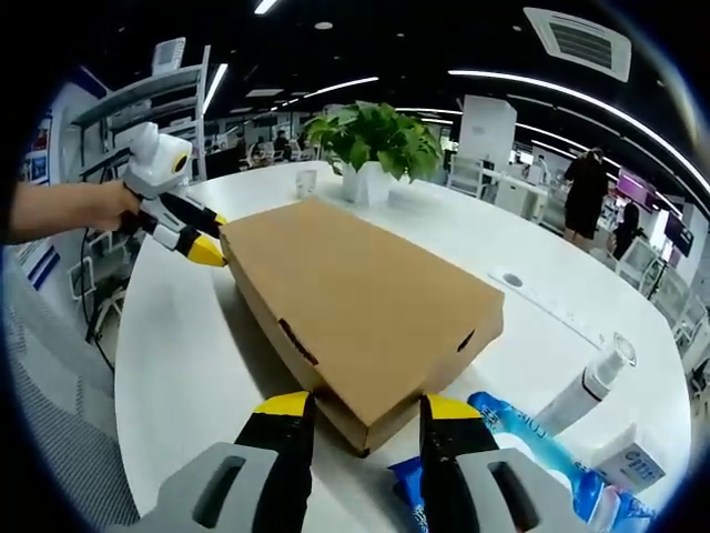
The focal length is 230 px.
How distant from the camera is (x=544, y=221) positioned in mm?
2211

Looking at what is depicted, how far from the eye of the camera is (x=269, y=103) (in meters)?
4.624

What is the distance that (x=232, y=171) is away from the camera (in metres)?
2.096

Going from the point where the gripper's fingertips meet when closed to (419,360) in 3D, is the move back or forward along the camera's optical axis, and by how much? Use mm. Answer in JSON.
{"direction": "back", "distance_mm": 21}

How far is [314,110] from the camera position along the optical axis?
5.107 metres

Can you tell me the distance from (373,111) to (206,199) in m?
0.694

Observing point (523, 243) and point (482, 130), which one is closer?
point (523, 243)

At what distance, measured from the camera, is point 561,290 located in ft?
1.174

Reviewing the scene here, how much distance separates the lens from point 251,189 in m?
0.804

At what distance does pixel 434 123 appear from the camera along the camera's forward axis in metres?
4.824

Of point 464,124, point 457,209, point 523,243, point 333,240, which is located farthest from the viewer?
point 464,124

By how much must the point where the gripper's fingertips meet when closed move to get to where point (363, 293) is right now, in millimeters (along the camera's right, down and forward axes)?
(-13, -50, 16)

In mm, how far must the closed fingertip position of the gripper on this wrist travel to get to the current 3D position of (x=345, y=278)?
71

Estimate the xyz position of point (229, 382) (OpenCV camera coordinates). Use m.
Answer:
(-0.130, 0.092, 0.182)

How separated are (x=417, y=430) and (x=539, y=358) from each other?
0.187 m

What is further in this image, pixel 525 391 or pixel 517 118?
pixel 517 118

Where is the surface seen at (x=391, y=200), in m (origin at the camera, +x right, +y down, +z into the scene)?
(0.079, -0.267, 0.702)

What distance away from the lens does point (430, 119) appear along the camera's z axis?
4781 millimetres

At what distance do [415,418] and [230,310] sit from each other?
9.63 inches

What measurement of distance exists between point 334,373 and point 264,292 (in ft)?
0.246

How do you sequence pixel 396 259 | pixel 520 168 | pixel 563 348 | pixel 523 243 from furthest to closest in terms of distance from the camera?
pixel 520 168 → pixel 523 243 → pixel 563 348 → pixel 396 259

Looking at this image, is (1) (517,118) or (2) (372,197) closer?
(2) (372,197)

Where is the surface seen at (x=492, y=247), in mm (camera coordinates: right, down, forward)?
(288, -87, 477)

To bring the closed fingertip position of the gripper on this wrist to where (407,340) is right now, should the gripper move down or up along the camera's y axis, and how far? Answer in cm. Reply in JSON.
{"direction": "up", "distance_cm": 2.7}

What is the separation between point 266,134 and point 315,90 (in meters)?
1.775

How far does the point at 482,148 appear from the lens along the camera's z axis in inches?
163.36

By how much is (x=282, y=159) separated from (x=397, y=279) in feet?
18.956
